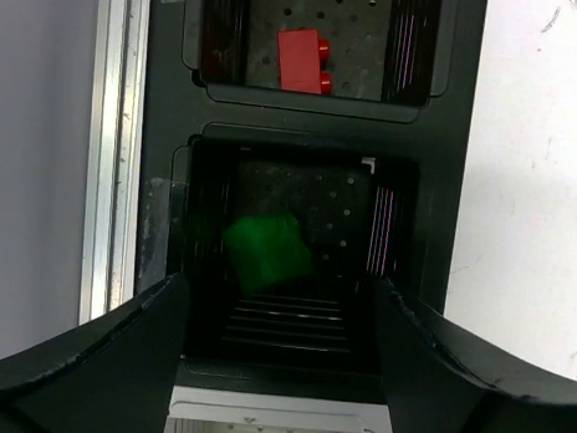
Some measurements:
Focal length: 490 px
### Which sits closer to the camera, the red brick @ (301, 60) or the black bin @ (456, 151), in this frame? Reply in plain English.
The nearer to the camera, of the red brick @ (301, 60) and the black bin @ (456, 151), is the black bin.

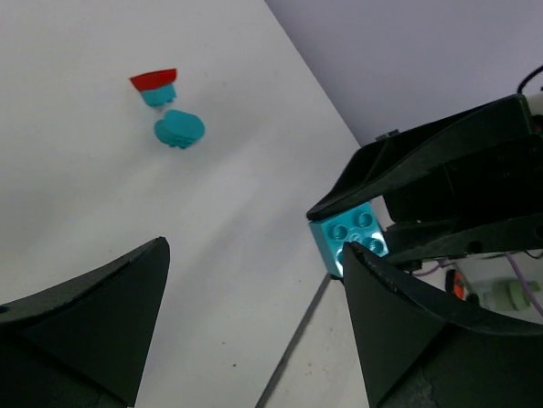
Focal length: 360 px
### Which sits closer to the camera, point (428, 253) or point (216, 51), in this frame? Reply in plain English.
The nearer to the camera, of point (428, 253) and point (216, 51), is point (428, 253).

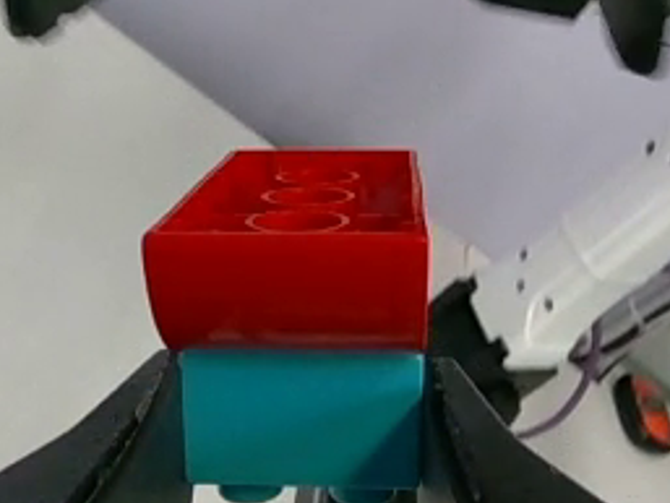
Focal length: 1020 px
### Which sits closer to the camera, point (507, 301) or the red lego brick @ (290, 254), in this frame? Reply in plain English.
The nearer to the camera, of point (507, 301) and the red lego brick @ (290, 254), is the red lego brick @ (290, 254).

